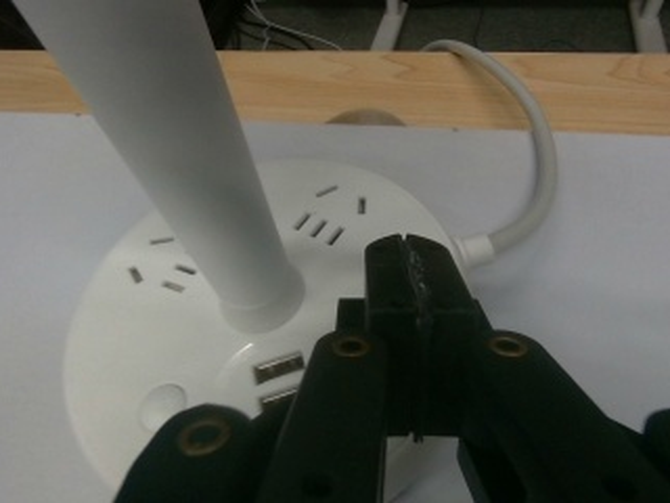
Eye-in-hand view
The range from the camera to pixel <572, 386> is 6 cm.
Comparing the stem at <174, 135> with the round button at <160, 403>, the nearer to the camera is the stem.
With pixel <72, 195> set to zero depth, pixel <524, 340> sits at -14 cm.
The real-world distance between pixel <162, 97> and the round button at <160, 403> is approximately 8 cm.
